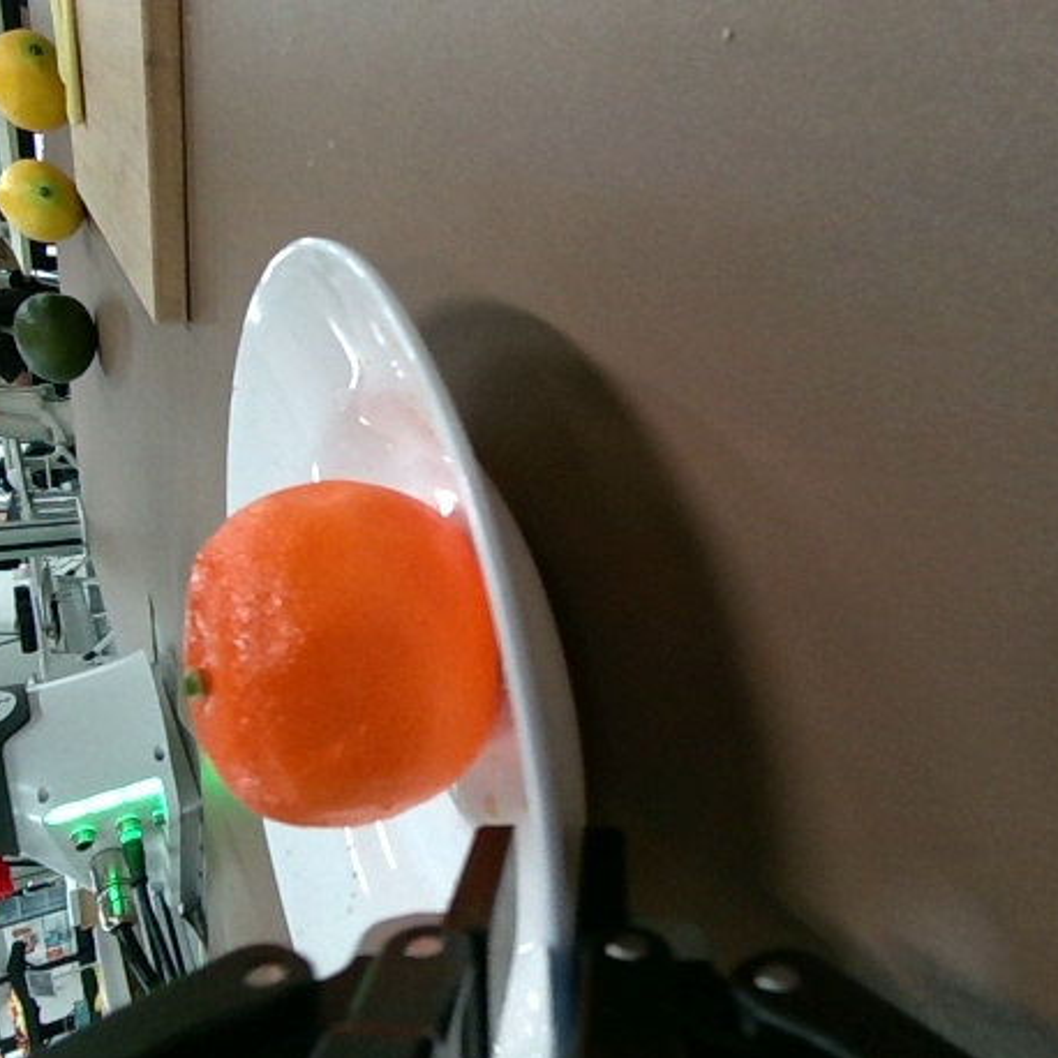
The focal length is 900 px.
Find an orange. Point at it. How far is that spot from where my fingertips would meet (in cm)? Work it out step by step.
Where the fingertips would meet: at (549, 883), depth ~ 16.4 cm
Orange: at (338, 634), depth ~ 15.5 cm
Forward = object depth - fingertip depth = 15.5 - 16.4 = -0.9 cm
Right of the fingertips ~ -3.6 cm
Down from the fingertips ~ -4.7 cm
Distance = sqrt(forward**2 + right**2 + down**2) = sqrt((-0.9)**2 + (-3.6)**2 + (-4.7)**2) = 6.0 cm
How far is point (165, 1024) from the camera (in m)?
0.10
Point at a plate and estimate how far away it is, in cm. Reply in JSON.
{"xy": [338, 391], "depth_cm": 22.0}
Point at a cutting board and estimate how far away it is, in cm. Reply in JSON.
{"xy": [128, 139], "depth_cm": 46.6}
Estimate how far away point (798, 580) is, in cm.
12.8
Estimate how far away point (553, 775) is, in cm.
12.9
